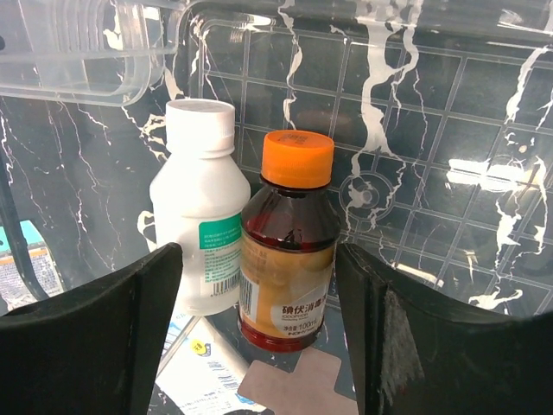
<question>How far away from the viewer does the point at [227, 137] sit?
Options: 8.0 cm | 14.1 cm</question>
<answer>14.1 cm</answer>
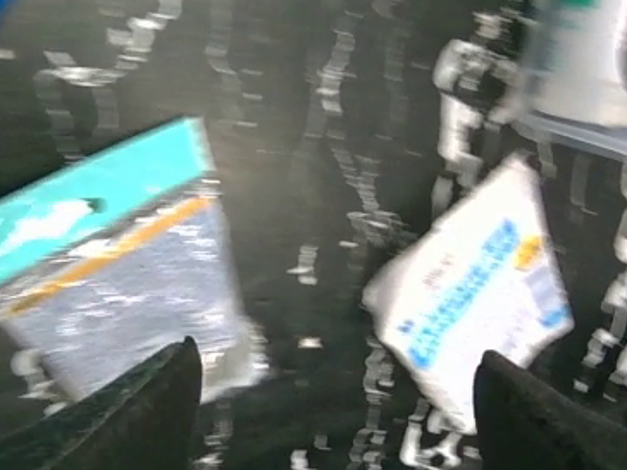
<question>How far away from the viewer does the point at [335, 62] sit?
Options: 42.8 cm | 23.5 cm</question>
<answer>23.5 cm</answer>
